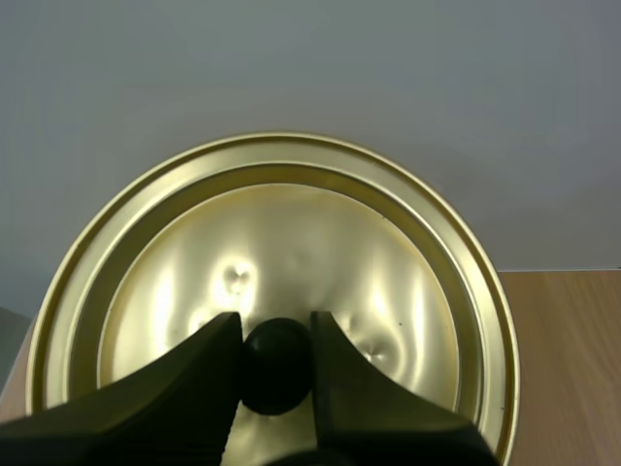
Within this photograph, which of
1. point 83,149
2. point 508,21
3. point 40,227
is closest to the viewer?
point 508,21

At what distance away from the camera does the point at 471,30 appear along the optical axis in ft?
0.52

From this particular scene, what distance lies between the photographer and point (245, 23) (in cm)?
16.3

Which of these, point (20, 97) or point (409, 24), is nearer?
point (409, 24)

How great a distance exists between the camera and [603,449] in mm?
243

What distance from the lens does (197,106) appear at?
199 millimetres

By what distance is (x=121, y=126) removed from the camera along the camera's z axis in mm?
212

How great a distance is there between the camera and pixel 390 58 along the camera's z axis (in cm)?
17.2

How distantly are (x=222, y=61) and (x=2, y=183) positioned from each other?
19.2 centimetres

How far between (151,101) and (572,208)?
0.27 meters

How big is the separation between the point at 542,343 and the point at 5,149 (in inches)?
15.19

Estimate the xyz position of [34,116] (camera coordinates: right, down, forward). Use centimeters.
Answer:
(-15.7, -6.4, 20.8)

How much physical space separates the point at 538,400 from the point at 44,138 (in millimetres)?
362

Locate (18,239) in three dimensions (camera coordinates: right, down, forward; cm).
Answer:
(-24.8, 0.6, 31.1)

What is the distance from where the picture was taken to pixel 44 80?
188 millimetres

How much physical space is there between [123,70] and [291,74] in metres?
0.08

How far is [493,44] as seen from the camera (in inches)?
6.38

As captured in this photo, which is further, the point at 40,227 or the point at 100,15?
the point at 40,227

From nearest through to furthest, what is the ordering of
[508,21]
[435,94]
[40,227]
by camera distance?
[508,21] → [435,94] → [40,227]

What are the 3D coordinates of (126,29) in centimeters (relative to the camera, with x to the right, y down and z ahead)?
(-8.5, -9.0, 16.7)

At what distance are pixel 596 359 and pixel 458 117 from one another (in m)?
0.21

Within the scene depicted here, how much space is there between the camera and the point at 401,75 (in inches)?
7.02

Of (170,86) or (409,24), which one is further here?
(170,86)
